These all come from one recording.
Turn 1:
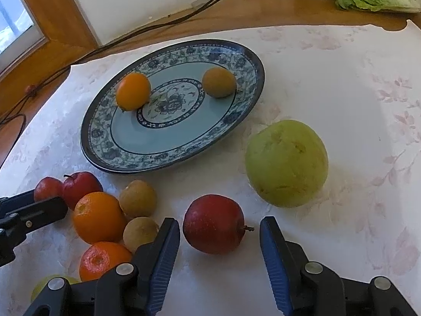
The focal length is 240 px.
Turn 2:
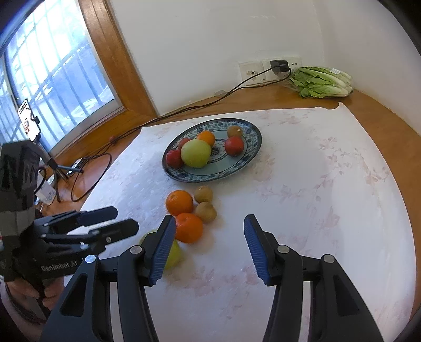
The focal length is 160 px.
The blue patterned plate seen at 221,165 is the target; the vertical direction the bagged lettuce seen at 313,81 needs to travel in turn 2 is down.
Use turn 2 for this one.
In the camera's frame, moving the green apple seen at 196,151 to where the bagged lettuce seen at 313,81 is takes 12 in right, 9 in up and 4 in forward.
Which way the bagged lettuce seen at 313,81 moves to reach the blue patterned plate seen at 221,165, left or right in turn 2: left.
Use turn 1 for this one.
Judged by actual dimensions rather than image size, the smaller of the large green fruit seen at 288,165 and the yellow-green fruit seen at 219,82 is the yellow-green fruit.
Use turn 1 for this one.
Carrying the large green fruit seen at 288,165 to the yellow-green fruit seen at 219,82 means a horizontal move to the left in the frame.
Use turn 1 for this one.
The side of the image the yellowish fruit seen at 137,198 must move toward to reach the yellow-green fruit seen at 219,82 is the right.
